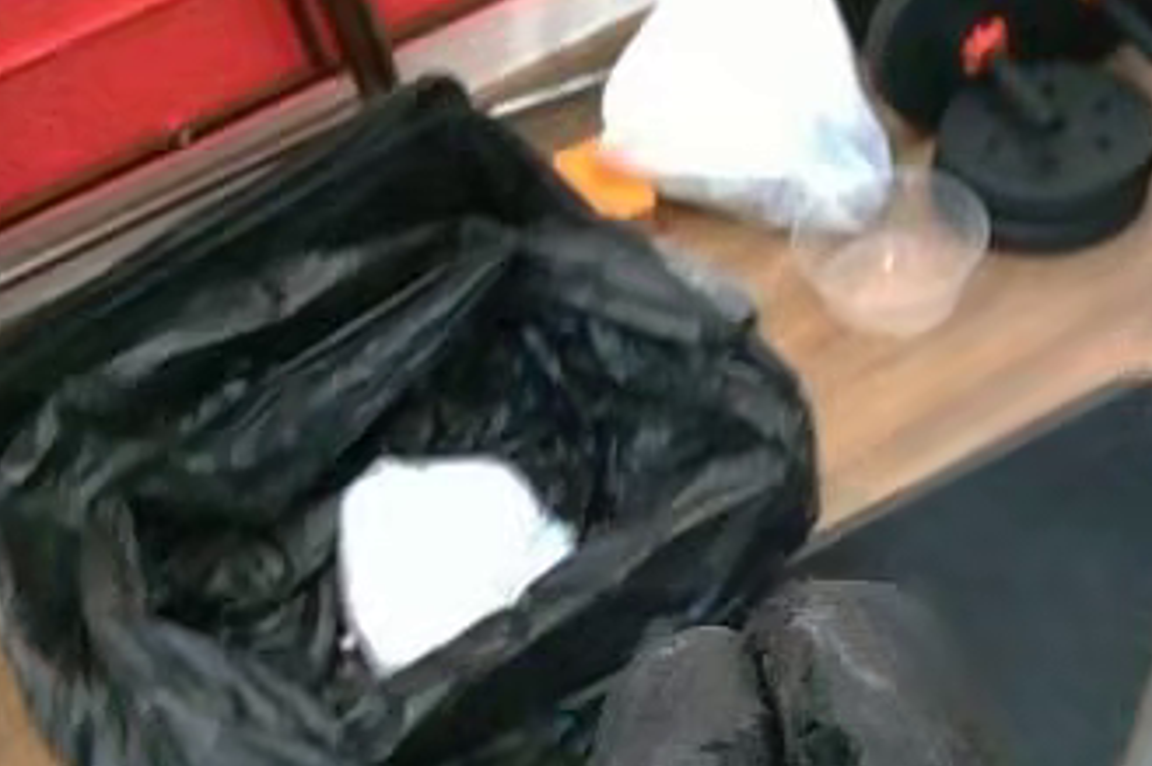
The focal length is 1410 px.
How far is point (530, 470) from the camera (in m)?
0.971
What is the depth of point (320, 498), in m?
0.943
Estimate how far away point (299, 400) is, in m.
0.918
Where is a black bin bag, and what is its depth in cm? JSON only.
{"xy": [428, 309], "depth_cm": 92.2}
